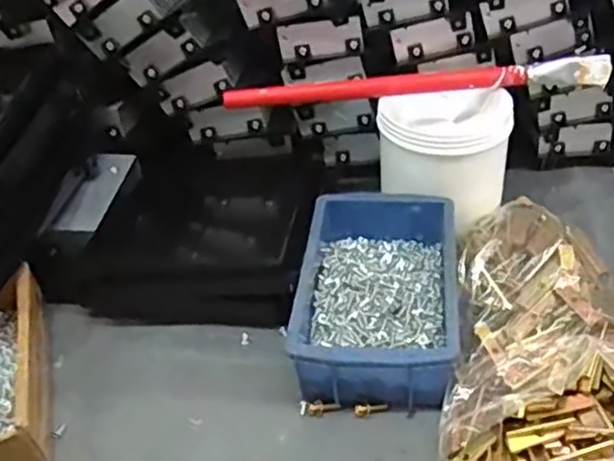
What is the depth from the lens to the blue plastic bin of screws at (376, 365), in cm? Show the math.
Edge pixels: (368, 192), (368, 402)
True size across the line of sight ≈ 13.1 cm
Size in pixels = 402 - 192 = 210 px
Focal length ≈ 660 px
Distance from the camera = focal length · true size / size in pixels = 660 · 13.1 / 210 = 41.2 cm
